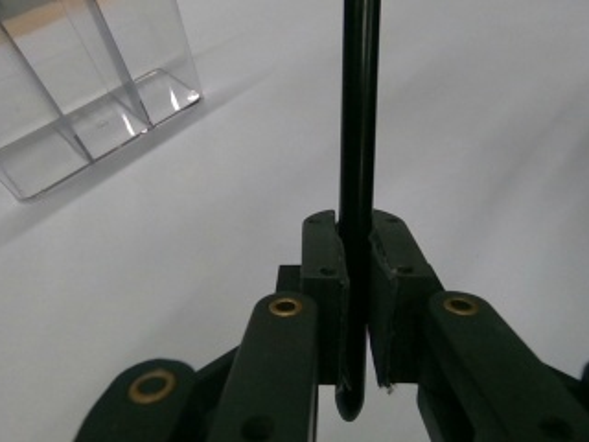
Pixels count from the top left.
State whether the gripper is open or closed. The gripper is closed around a thin black rod.
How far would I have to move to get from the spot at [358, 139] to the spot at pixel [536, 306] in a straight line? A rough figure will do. Just about 144 millimeters.
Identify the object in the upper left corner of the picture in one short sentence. It is a clear plastic container with dividers.
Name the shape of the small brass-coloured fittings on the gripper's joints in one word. Round
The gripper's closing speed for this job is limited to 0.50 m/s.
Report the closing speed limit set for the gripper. 0.50 m/s
